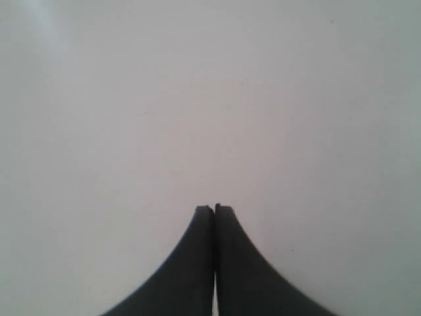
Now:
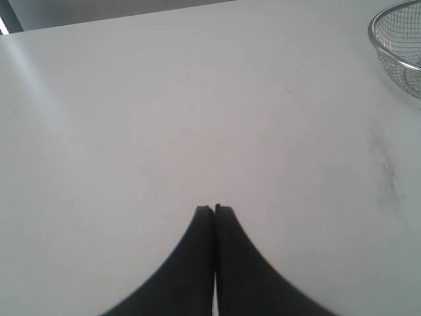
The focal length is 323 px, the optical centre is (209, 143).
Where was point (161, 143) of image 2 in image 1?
[172, 79]
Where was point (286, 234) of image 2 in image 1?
[320, 205]
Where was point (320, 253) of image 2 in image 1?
[361, 233]
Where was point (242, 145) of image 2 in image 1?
[271, 89]
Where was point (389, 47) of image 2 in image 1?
out of view
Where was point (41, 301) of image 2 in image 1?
[30, 262]
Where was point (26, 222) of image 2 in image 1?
[13, 165]
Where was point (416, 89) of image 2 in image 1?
out of view
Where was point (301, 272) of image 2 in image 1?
[337, 254]
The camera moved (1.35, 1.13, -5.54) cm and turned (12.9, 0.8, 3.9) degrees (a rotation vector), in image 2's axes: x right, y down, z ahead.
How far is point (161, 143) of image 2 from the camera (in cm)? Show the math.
In image 1: (172, 79)
Lens distortion: small
Corrected for the turn = (172, 79) rotated by (-12.9, -0.8, -3.9) degrees = (166, 155)
Shift in y = 155 - 143 = 12 px
Pixels from centre = 155 - 143 = 12 px
Depth = (focal length × move down - pixels from centre × move ahead) / shift = (323 × 1.13 - 12 × (-5.54)) / 12 = (364.99 - (-66.48)) / 12 = 431.47 / 12 = 36.0 cm
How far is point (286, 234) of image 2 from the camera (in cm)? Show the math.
In image 1: (320, 205)
Lens distortion: small
Corrected for the turn = (320, 205) rotated by (-12.9, -0.8, -3.9) degrees = (329, 276)
Shift in x = 329 - 286 = 43 px
Pixels from centre = 329 - 209 = 120 px
Depth = (focal length × move right - pixels from centre × move ahead) / shift = (323 × 1.35 - 120 × (-5.54)) / 43 = (436.05 - (-664.8)) / 43 = 1100.85 / 43 = 25.6 cm
